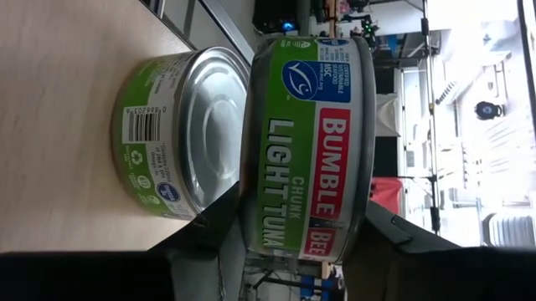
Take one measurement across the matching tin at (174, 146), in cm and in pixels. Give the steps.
True size ~ 7.1 cm
Endpoints: (168, 216), (184, 52)
Size in pixels = sqrt((184 - 168)**2 + (216 - 52)**2) = 165 px
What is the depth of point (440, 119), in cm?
380.0
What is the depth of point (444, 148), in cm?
371.0
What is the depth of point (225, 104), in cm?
12.7
